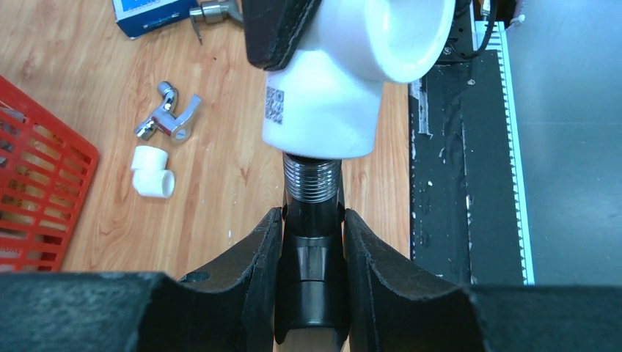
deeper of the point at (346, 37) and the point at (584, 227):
the point at (584, 227)
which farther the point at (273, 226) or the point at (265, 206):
the point at (265, 206)
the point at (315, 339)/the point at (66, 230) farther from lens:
the point at (66, 230)
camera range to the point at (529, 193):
0.365 m
